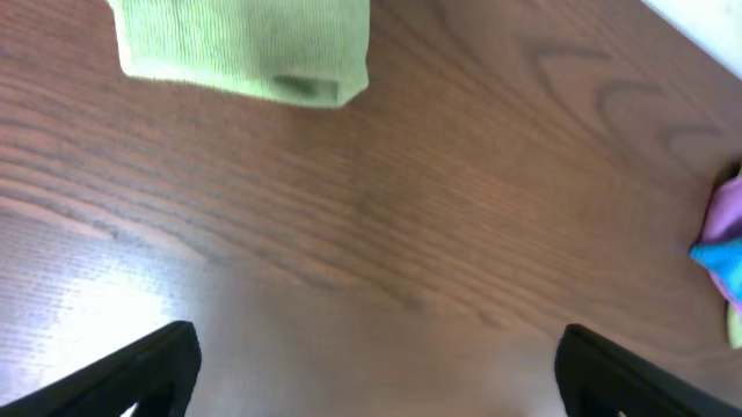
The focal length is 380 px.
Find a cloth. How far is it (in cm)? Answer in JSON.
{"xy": [274, 50], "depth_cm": 21.3}
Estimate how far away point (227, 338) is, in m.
0.279
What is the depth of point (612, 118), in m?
0.383
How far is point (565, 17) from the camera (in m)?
0.345
